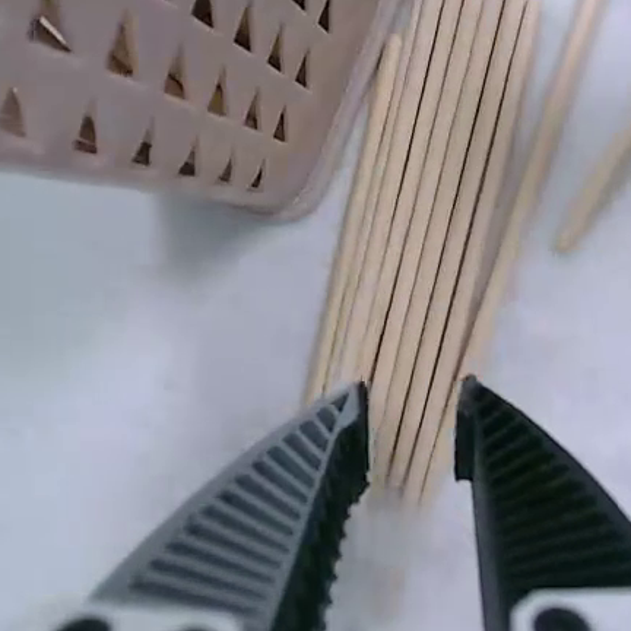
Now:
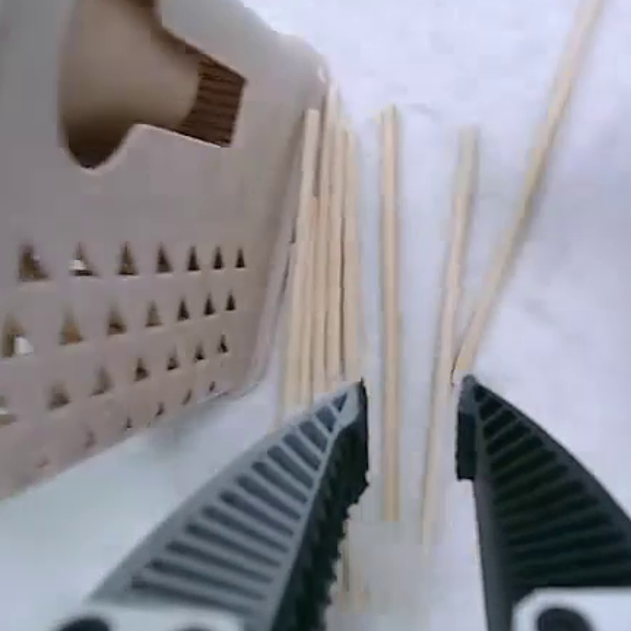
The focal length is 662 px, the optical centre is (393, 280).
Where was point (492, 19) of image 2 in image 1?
out of view
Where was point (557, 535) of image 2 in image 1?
on the gripper
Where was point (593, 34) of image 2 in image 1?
out of view
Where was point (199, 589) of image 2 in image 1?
on the gripper
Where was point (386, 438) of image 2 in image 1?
[454, 318]
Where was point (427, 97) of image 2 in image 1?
out of view
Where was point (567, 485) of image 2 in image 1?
on the gripper
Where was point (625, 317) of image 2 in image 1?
out of view
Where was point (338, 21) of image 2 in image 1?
out of view
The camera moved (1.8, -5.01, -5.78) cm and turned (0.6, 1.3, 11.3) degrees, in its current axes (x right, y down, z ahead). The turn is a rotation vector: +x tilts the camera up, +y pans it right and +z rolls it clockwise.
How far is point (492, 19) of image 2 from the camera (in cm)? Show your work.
Same point in image 1: out of view, so can't triangulate
Depth ≈ 23.0 cm
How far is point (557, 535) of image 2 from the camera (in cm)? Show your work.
Same point in image 1: it moves with the camera, so can't triangulate
Depth ≈ 9.2 cm
